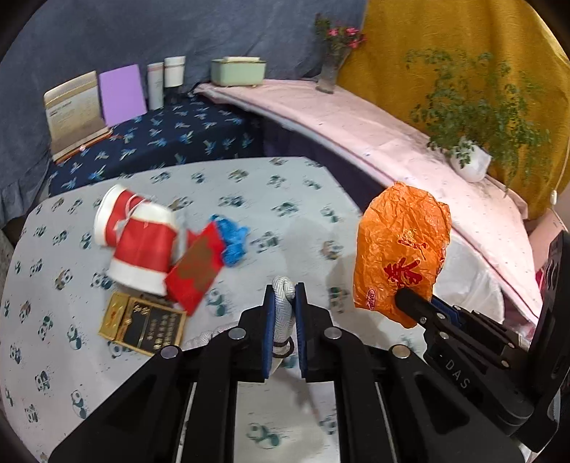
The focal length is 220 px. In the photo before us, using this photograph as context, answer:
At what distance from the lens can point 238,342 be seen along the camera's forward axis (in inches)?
2.89

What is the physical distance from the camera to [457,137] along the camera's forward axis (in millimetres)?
529

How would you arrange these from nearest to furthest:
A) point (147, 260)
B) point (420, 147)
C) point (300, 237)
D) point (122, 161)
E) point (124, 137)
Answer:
point (147, 260) → point (300, 237) → point (122, 161) → point (124, 137) → point (420, 147)

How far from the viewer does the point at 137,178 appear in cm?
33.5

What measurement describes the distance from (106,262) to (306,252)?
0.884 ft

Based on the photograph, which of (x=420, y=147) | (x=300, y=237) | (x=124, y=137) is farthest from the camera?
(x=420, y=147)

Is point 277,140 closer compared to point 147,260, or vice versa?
point 147,260

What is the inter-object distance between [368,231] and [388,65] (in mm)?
1072

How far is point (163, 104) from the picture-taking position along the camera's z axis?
2.252 feet

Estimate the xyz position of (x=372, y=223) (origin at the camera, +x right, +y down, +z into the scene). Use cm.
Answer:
(7.5, -0.7, 18.2)

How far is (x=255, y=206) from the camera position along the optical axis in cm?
33.0

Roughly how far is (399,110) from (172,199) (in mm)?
1086

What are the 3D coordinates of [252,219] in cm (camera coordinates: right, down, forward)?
(-4.6, -1.8, 31.3)

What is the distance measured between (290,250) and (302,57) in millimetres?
1128

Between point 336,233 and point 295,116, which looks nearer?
point 336,233

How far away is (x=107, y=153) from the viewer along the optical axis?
1.396ft

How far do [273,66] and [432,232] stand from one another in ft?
3.599

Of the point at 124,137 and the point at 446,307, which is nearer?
the point at 446,307

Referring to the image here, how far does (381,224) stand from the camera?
180mm

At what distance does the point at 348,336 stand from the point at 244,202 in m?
0.282

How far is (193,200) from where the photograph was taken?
31.8cm

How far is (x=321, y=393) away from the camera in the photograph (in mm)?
175

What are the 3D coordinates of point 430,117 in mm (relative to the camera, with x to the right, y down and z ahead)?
(484, -382, 553)
